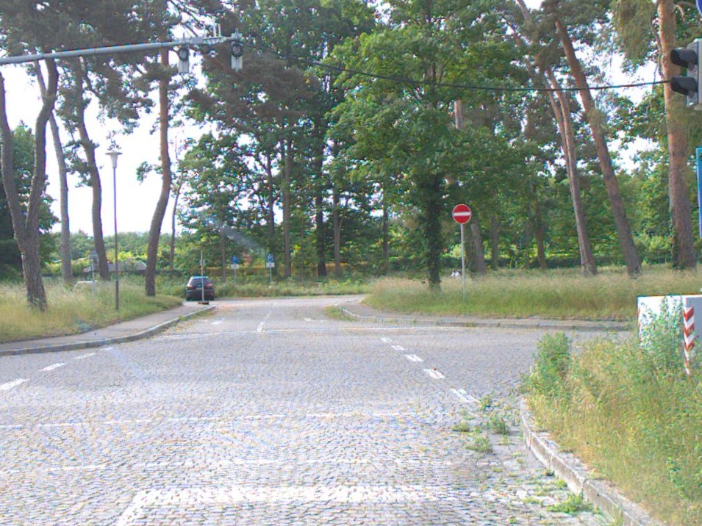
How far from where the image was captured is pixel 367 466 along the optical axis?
364 inches

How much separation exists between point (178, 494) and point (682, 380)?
13.8 ft

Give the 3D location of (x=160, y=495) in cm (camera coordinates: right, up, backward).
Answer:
(-132, -153, -815)

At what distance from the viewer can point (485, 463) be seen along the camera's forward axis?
9.68 metres

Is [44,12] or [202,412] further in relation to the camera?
[44,12]

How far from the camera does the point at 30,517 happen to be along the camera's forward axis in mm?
7600

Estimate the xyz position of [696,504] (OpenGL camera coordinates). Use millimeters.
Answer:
(1941, -1296, -6717)

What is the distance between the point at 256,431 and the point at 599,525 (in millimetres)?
4709

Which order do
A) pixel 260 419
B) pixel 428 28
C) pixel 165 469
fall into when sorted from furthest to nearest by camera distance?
pixel 428 28
pixel 260 419
pixel 165 469

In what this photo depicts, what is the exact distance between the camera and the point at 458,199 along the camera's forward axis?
138 feet

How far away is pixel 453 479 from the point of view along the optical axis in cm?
880

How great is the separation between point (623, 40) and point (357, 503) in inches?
1136

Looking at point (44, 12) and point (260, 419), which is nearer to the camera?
point (260, 419)

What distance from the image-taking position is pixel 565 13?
4061cm

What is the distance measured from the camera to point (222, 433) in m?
11.4

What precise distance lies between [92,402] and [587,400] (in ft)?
22.4

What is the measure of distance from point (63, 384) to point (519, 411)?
7.83 meters

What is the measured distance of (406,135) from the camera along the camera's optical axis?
128 feet

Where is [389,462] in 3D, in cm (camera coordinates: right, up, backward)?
(31, -152, -952)

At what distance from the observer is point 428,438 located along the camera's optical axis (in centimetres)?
1081

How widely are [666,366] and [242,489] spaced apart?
340cm

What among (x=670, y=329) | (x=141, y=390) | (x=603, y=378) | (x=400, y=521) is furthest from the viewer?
(x=141, y=390)

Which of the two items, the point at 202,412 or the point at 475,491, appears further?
the point at 202,412
